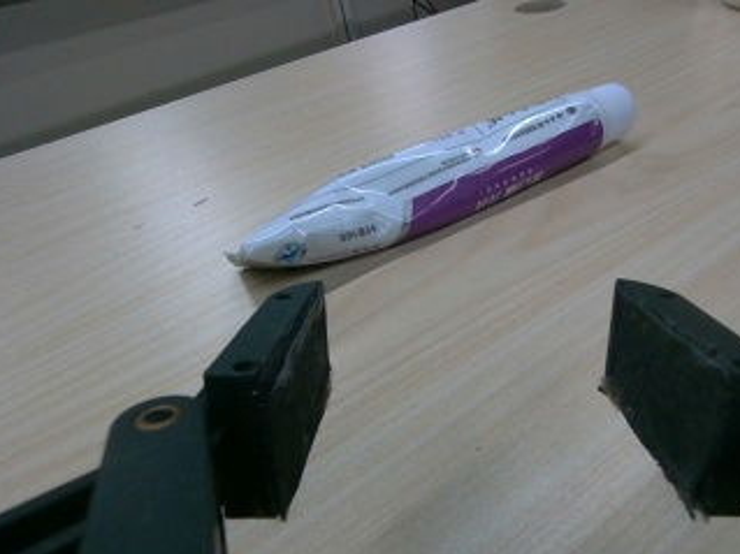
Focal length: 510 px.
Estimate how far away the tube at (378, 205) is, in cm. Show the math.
Physical size ≈ 19.0 cm
Endpoints: (233, 261), (634, 108)
Size in pixels = √((634 − 233)² + (261 − 108)²) = 429 px
Distance = focal length × physical size ÷ size in pixels = 510 × 19.0 ÷ 429 = 22.6 cm
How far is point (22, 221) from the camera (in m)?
0.276
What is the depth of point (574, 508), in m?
0.121
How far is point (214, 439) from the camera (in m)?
0.067
